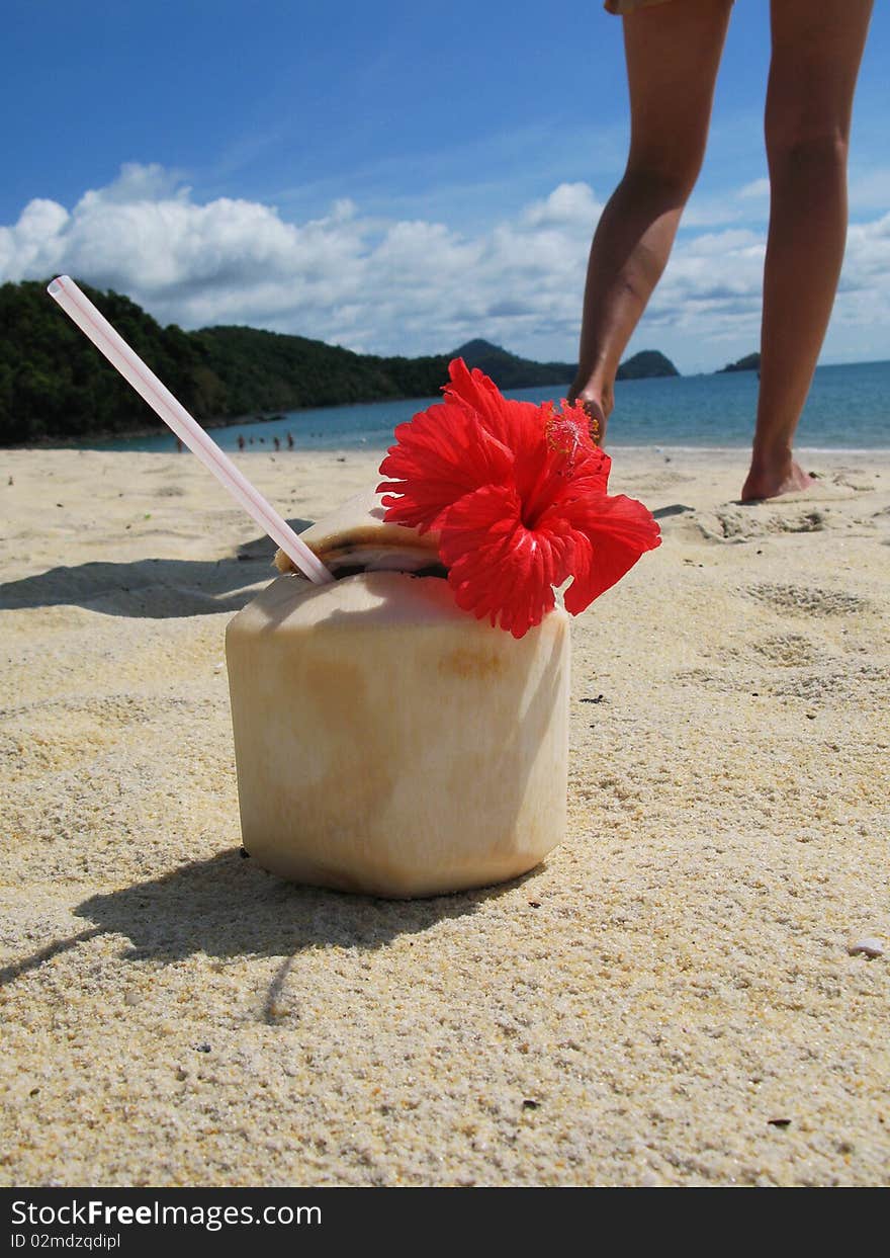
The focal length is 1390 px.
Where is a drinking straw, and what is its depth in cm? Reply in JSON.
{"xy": [182, 424], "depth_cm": 47.4}
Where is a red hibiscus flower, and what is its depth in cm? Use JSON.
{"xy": [513, 502], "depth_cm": 47.6}
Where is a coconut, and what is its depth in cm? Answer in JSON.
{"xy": [392, 721], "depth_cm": 47.5}
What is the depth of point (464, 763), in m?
0.485
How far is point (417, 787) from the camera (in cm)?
48.2
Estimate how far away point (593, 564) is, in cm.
50.0
